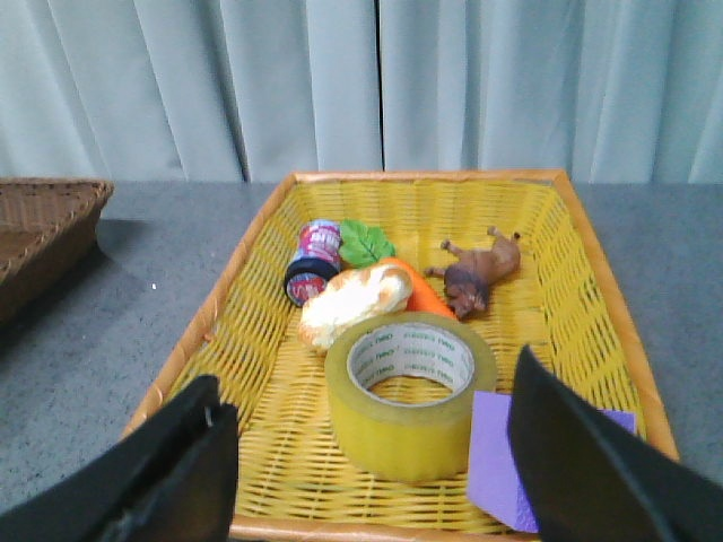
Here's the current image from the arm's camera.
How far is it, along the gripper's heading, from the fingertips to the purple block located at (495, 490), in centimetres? Roughly 12.3cm ahead of the tips.
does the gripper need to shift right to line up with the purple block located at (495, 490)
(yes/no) yes
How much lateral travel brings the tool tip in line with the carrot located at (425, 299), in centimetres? Looks like 4.8cm to the right.
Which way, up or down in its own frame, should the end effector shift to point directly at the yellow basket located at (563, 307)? The gripper should go down.
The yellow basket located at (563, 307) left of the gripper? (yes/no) no
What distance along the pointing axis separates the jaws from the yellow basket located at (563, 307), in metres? About 0.299m, forward only.
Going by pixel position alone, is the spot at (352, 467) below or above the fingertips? The spot at (352, 467) appears below the fingertips in the 2D image.
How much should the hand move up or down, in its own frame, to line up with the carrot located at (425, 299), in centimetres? Move 11.5cm down.
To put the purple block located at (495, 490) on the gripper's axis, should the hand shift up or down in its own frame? It's down in the gripper's frame.
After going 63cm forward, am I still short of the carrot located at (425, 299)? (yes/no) no
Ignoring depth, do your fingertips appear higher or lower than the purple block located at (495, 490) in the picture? The fingertips are higher in the picture.
